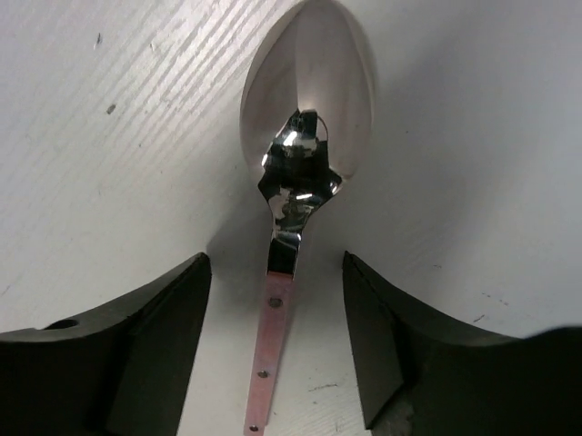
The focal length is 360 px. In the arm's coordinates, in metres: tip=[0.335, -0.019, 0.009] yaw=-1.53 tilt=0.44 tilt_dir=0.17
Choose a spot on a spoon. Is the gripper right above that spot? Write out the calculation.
Spoon: at (307, 94)
Where the gripper would land: (276, 263)
Gap right in the image: about 0.011 m
Gap up in the image: about 0.068 m
Image right, in the arm's axes = (cos(yaw), sin(yaw)) = (cos(-1.53), sin(-1.53)) = (0.041, -0.999)
Image up, in the arm's axes = (-sin(yaw), cos(yaw)) = (0.999, 0.041)
Move = gap right * image right + gap up * image up = 0.011 * (0.041, -0.999) + 0.068 * (0.999, 0.041) = (0.068, -0.008) m
Goal = tip + move = (0.335, -0.019) + (0.068, -0.008) = (0.403, -0.027) m
Length of the move = sqrt(0.068^2 + (-0.008)^2) = 0.068 m
Lined up (within 0.02 m)? 0.068 >= 0.02, so no
